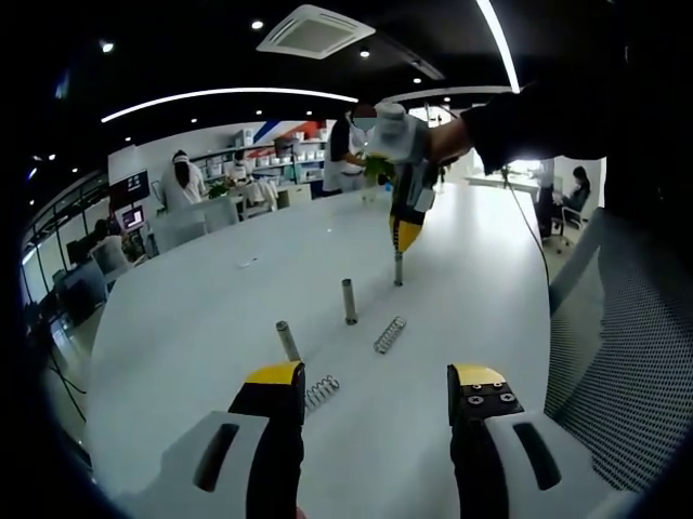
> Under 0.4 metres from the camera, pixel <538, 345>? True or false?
True.
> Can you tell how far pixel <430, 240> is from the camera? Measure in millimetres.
About 554 millimetres from the camera.
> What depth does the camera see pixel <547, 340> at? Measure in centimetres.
Roughly 20.7 centimetres from the viewpoint.
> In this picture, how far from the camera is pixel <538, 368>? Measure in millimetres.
The camera is 175 millimetres from pixel <538, 368>.
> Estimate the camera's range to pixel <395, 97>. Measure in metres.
Depth: 3.794 metres.
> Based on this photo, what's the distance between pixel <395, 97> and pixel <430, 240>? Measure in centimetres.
Somewhere around 476.0 centimetres.
